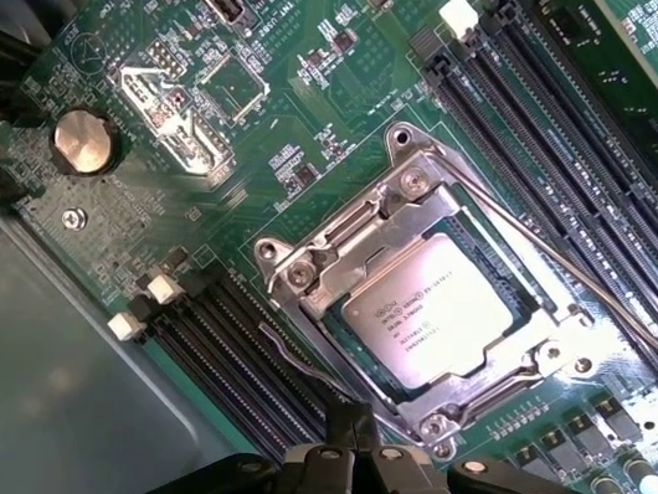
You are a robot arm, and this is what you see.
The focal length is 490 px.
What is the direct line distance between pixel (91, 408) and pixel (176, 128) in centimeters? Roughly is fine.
11 centimetres
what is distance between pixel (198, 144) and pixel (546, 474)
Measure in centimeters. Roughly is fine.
16 centimetres
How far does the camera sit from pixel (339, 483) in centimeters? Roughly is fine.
9 centimetres
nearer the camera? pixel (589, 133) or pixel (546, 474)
pixel (589, 133)
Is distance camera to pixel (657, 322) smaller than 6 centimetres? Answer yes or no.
no
